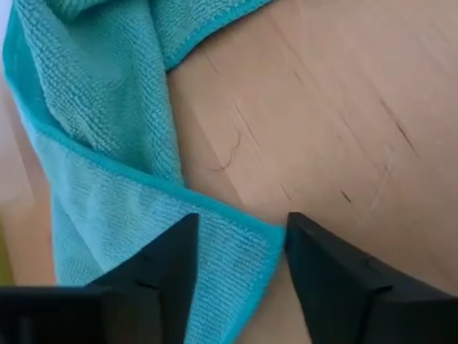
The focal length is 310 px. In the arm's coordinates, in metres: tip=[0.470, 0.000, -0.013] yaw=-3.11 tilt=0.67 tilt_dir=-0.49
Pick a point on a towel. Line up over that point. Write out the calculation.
Towel: at (241, 243)
Spot straight below the gripper: (244, 229)
Offset right in the image ≈ 0.005 m
Offset up in the image ≈ -0.002 m
Image right, in the arm's axes = (cos(yaw), sin(yaw)) = (cos(-3.11), sin(-3.11)) = (-1.000, -0.032)
Image up, in the arm's axes = (-sin(yaw), cos(yaw)) = (0.032, -1.000)
Move = offset right * image right + offset up * image up = 0.005 * (-1.000, -0.032) + (-0.002) * (0.032, -1.000) = (-0.005, 0.002) m
Goal = tip + move = (0.470, 0.000) + (-0.005, 0.002) = (0.465, 0.002) m
Distance to move = sqrt((-0.005)^2 + 0.002^2) = 0.005 m
Lined up before the move (within 0.02 m)? 0.005 < 0.02, so yes
